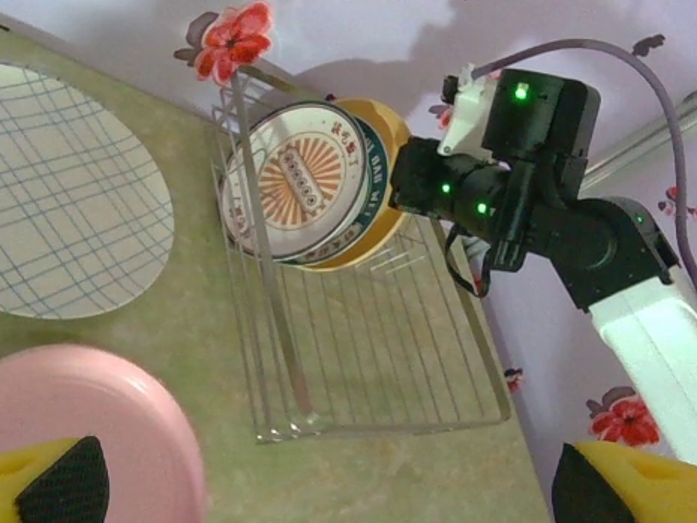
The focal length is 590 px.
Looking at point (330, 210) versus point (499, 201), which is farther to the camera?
point (330, 210)

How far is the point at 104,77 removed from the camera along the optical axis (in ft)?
2.06

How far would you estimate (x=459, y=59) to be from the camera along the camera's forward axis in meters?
0.72

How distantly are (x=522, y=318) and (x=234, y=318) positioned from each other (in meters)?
0.57

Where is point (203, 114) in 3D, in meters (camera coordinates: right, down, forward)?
(-0.178, -0.180, 0.710)

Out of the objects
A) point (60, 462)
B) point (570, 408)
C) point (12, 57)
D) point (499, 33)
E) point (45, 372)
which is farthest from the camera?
point (570, 408)

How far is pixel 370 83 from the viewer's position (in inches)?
28.55

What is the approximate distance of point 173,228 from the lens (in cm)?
56.3

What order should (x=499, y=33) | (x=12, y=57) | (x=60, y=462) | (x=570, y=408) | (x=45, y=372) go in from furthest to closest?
(x=570, y=408), (x=499, y=33), (x=12, y=57), (x=45, y=372), (x=60, y=462)

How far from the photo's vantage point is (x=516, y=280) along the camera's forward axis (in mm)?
1023

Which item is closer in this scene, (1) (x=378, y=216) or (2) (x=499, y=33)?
(1) (x=378, y=216)

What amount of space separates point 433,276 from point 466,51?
350 millimetres

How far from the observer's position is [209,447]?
507 mm

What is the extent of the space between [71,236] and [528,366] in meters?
0.74

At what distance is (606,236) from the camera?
0.38m

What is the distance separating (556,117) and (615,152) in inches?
22.93

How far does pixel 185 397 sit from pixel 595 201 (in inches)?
14.40

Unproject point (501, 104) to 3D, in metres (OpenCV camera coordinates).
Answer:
(0.110, -0.113, 0.425)

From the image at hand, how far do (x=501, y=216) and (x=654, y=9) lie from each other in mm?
470

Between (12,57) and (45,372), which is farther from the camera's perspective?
(12,57)

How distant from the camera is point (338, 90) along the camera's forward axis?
2.376 feet

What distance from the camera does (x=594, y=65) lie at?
770 millimetres

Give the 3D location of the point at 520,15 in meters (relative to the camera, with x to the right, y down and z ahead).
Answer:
(0.199, -0.285, 0.681)
